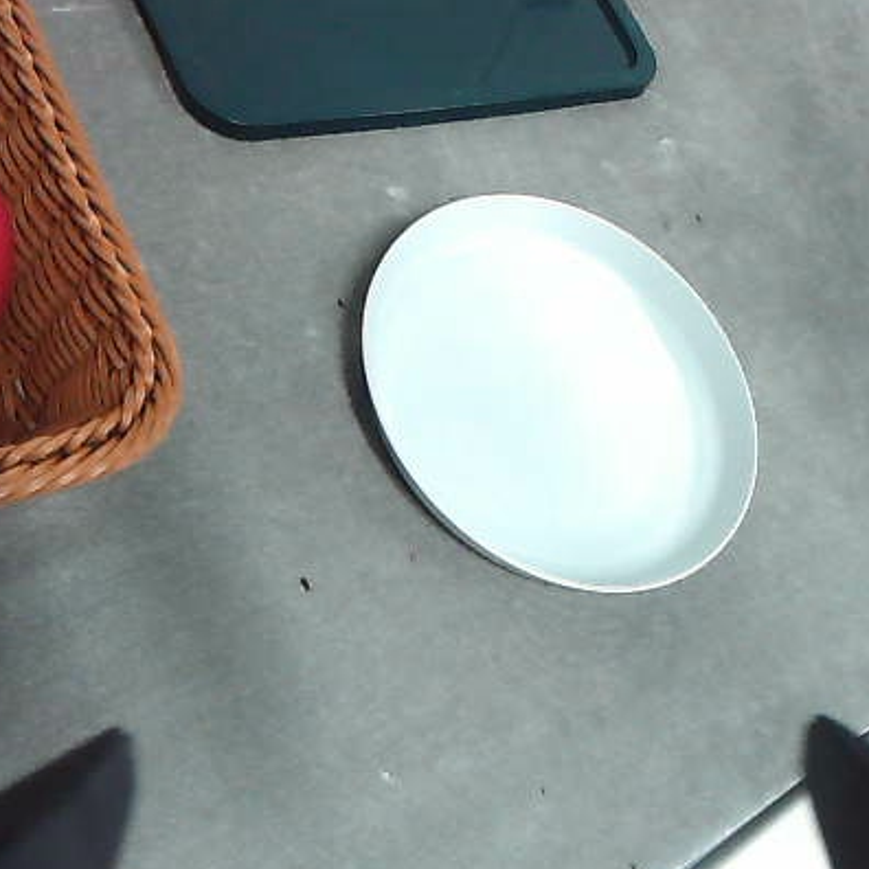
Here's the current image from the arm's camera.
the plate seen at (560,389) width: 187 millimetres
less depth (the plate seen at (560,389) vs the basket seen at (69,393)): the basket
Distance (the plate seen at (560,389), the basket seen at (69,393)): 205 millimetres
